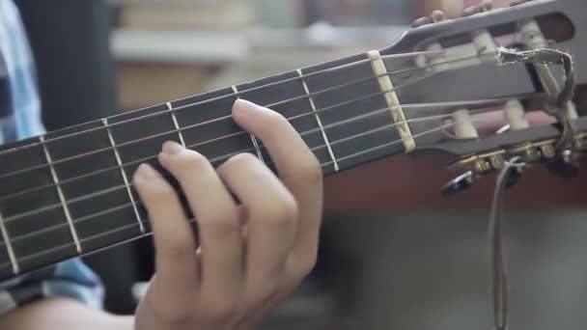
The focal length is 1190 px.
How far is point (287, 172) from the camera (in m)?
0.541
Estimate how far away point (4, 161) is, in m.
0.545
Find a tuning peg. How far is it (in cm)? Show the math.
Position in the image: (459, 184)
Endpoints: (442, 193), (474, 176)
Size in pixels = sqrt((474 - 442)^2 + (193 - 176)^2) = 36 px
Physical size ≈ 1.7 cm
Distance = focal length * physical size / size in pixels = 1190 * 1.7 / 36 = 56.2 cm
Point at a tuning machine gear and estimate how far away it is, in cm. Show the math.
Position in the image: (430, 19)
Endpoints: (411, 25), (445, 14)
Size in pixels = sqrt((445 - 411)^2 + (25 - 14)^2) = 36 px
Physical size ≈ 1.7 cm
Distance = focal length * physical size / size in pixels = 1190 * 1.7 / 36 = 56.2 cm
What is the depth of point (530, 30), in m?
0.566
